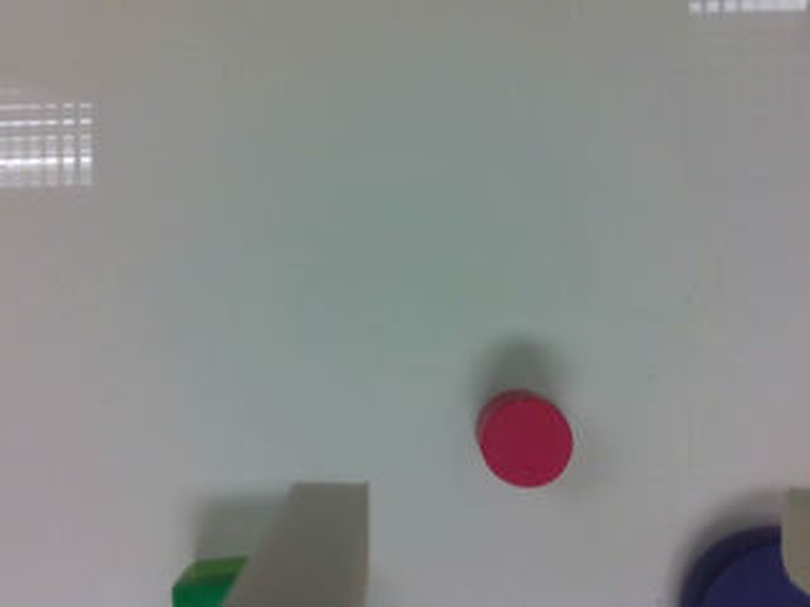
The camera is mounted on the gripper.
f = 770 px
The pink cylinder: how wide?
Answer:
about 35 mm
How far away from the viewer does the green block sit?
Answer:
about 298 mm
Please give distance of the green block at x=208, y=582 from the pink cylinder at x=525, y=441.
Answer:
about 132 mm
